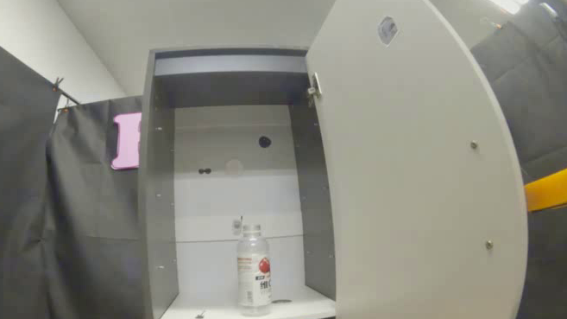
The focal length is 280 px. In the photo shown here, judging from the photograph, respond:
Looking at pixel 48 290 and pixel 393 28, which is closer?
pixel 393 28

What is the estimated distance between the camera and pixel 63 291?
2.424ft

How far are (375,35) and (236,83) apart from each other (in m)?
0.42

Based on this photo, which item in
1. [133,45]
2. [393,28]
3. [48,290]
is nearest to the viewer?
[393,28]

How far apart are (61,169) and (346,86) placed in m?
1.29

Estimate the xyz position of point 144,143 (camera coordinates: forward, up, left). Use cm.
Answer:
(48.7, 4.1, 26.7)

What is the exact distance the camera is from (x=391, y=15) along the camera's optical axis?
31.2 cm

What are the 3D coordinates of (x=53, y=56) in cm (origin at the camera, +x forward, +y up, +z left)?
(144.4, 99.0, 168.0)

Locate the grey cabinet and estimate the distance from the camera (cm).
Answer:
(158, 217), 52.5 cm

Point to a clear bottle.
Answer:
[253, 270]

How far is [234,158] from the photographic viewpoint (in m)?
0.82

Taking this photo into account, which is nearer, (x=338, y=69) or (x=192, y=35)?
(x=338, y=69)

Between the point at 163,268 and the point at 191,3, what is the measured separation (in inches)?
91.29

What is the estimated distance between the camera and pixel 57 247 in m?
0.82

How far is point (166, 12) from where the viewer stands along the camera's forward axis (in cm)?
194.7

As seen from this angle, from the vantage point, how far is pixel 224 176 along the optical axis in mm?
797

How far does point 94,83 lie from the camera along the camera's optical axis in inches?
84.98

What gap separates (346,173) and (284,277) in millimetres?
440

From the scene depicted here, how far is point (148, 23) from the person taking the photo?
6.619 ft

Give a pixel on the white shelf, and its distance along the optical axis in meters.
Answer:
[206, 317], 0.448 meters
